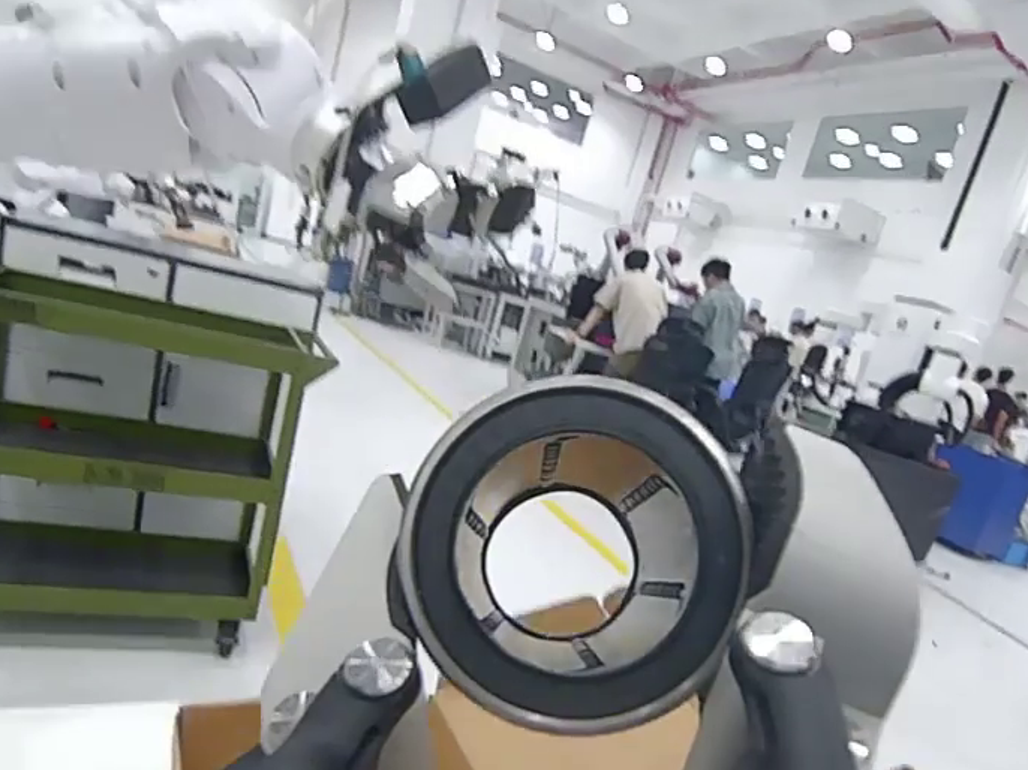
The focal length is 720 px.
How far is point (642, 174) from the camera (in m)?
6.94
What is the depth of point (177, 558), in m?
1.73
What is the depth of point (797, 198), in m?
6.76
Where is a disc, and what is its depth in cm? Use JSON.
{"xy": [675, 520], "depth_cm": 11.0}
